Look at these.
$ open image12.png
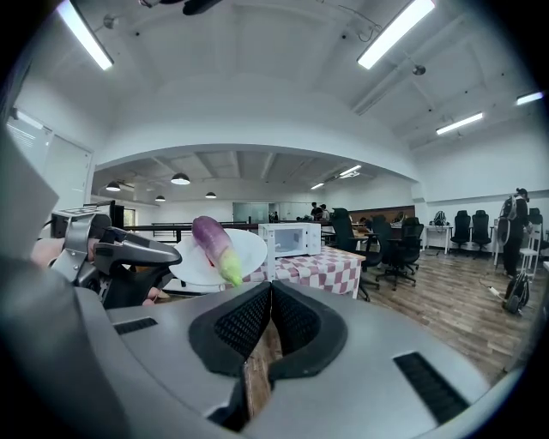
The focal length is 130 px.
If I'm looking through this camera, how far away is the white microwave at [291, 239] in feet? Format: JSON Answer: {"result_ft": 3.9}
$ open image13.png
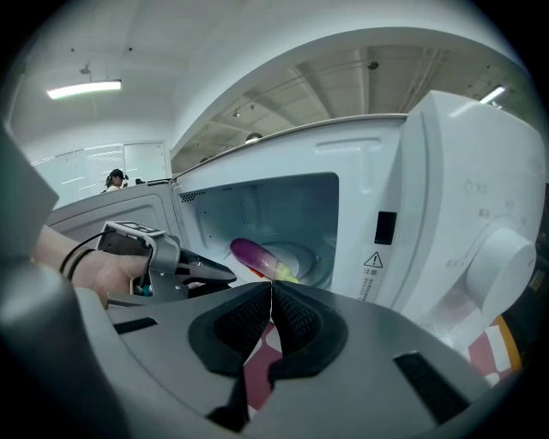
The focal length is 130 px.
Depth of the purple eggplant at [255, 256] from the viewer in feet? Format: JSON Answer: {"result_ft": 0.7}
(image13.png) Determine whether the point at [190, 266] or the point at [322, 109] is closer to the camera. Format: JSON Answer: {"result": "point at [190, 266]"}
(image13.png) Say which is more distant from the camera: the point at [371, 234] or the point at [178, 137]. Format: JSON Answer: {"result": "point at [178, 137]"}
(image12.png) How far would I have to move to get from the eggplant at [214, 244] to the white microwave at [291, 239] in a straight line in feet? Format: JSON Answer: {"result_ft": 3.5}
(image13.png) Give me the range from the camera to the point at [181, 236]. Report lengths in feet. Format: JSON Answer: {"result_ft": 0.8}
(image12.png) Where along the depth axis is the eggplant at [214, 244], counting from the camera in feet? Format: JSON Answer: {"result_ft": 0.5}
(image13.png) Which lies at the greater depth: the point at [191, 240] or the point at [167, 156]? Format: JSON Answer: {"result": "point at [167, 156]"}
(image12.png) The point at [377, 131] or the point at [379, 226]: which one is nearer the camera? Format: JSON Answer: {"result": "point at [379, 226]"}
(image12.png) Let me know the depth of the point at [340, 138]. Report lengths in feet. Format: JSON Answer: {"result_ft": 6.8}
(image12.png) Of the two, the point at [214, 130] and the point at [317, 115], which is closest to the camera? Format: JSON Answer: {"result": "point at [214, 130]"}
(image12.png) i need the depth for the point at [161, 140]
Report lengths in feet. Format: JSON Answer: {"result_ft": 4.9}
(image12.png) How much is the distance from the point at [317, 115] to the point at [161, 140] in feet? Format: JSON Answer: {"result_ft": 8.9}
